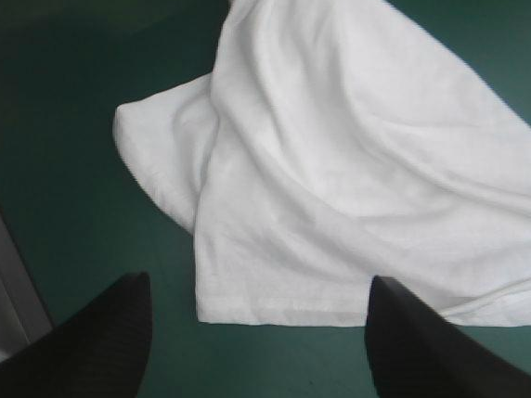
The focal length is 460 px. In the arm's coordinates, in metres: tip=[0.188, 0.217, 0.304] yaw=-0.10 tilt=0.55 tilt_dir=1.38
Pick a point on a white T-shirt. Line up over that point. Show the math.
White T-shirt: at (342, 154)
Spot straight below the gripper: (239, 284)
Offset right in the image ≈ 0.076 m
Offset up in the image ≈ 0.099 m
Image right, in the arm's axes = (cos(yaw), sin(yaw)) = (cos(-0.10), sin(-0.10)) = (0.995, -0.100)
Image up, in the arm's axes = (-sin(yaw), cos(yaw)) = (0.100, 0.995)
Move = offset right × image right + offset up × image up = 0.076 × (0.995, -0.100) + 0.099 × (0.100, 0.995) = (0.086, 0.091) m
Goal = tip + move = (0.188, 0.217) + (0.086, 0.091) = (0.274, 0.308) m
Length of the move = √(0.086² + 0.091²) = 0.125 m
Lined up before moving (within 0.02 m)? 0.125 ≥ 0.02, so no
